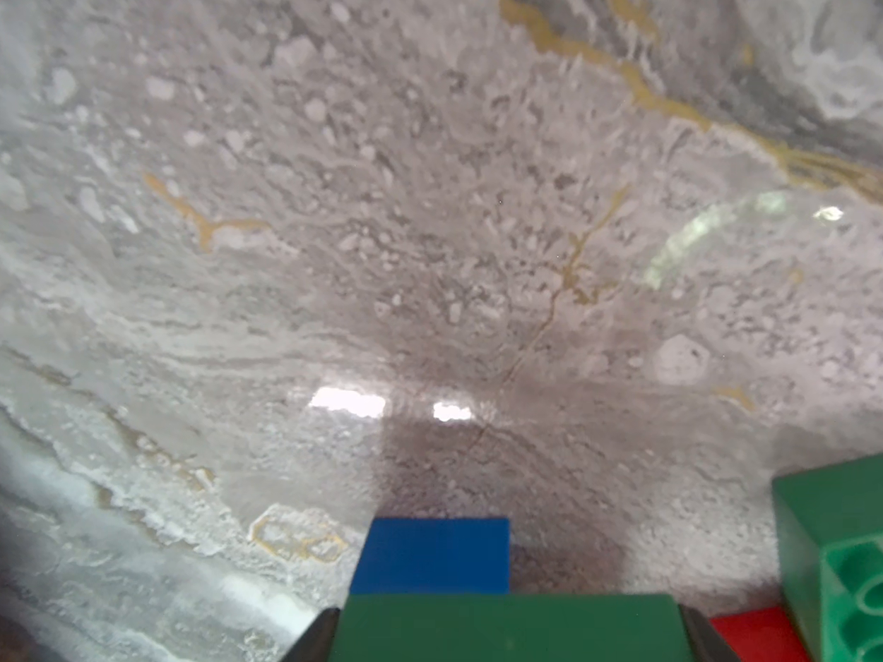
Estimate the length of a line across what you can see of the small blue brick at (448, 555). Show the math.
Real span ≈ 3.2 cm
Opposite edges: (360, 556), (509, 555)
Span in the image = sqrt((509 - 360)^2 + (556 - 555)^2) = 149 px
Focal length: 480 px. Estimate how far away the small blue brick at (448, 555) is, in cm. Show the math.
Depth = focal length * real span / span in the image = 480 * 3.2 / 149 = 10.3 cm
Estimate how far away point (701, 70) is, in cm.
7.3
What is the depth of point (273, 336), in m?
0.092
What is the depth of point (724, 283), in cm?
8.7
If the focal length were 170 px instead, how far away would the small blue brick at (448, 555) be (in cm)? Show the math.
Depth = focal length * real span / span in the image = 170 * 3.2 / 149 = 3.7 cm
